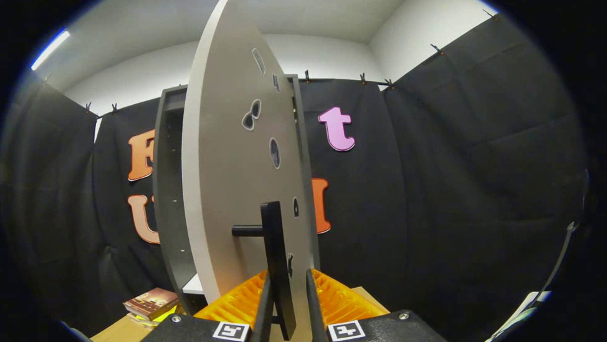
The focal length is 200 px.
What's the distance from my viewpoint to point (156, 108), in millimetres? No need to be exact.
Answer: approx. 878 mm
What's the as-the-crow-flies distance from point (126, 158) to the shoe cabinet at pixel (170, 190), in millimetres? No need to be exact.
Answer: approx. 711 mm
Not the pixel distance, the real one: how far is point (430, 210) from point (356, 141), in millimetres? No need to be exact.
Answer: approx. 582 mm
